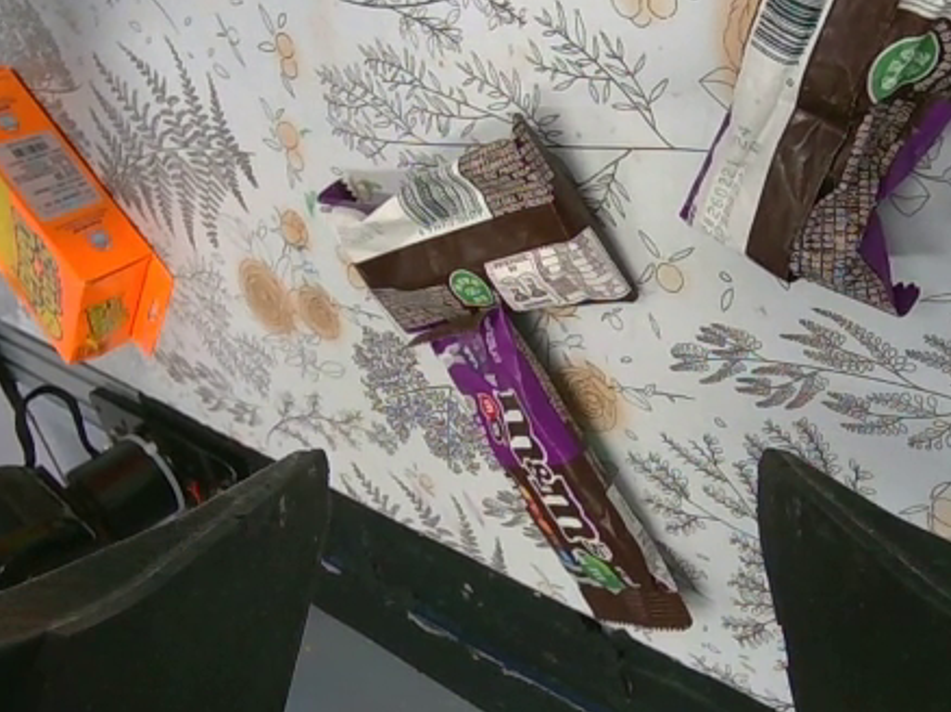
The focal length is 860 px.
### Straight-line from the fingertips, is the brown packet at (472, 233) at most 8 cm away?
no

### Does the brown packet at (472, 233) need to move down or up in the image so that it reaches the purple-brown packet at (602, 543)?
down

### Which side of the purple-brown packet at (602, 543) are the gripper jaws on in the image, right or left?
left

### Would going 12 cm forward take the gripper's fingertips beyond the purple-brown packet at (602, 543)?
yes

